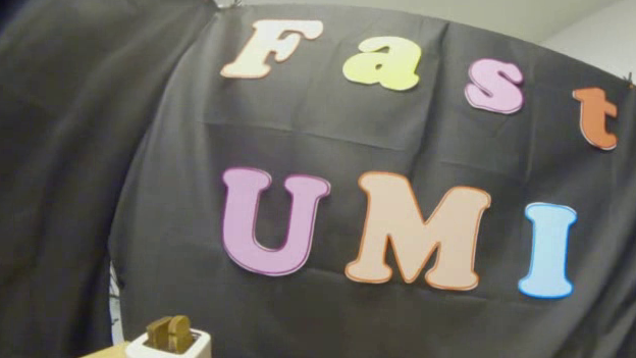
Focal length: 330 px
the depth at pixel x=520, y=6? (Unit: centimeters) 192.6 centimeters
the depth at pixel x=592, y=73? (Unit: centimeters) 95.4 centimeters
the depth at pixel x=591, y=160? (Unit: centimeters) 83.1 centimeters
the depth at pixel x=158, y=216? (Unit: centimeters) 99.6 centimeters
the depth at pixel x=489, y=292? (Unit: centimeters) 74.7 centimeters
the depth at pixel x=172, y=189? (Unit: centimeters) 101.6 centimeters
